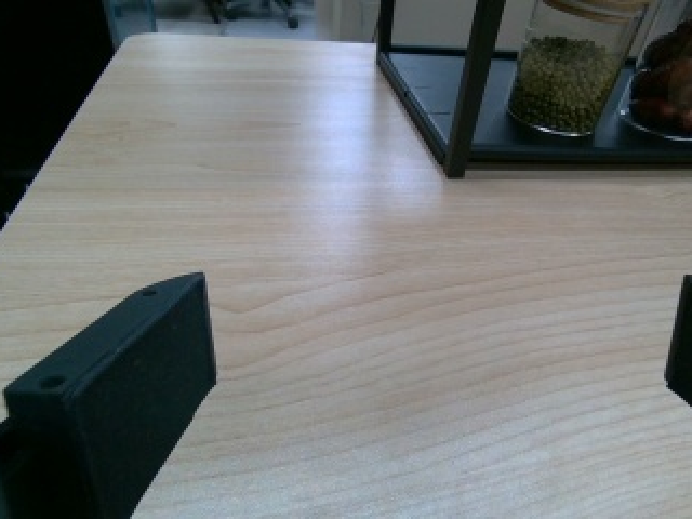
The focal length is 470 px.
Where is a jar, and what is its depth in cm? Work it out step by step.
Location: (582, 31)
Endpoints: (524, 42), (616, 73)
Size in the image = √((616 - 524)² + (73 - 42)²) = 97 px
Real size ≈ 6.0 cm
Distance from the camera = focal length × real size / size in the image = 470 × 6.0 / 97 = 29.1 cm
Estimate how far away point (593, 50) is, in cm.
27.6
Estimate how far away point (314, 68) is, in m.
0.381
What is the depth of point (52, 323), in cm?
15.5
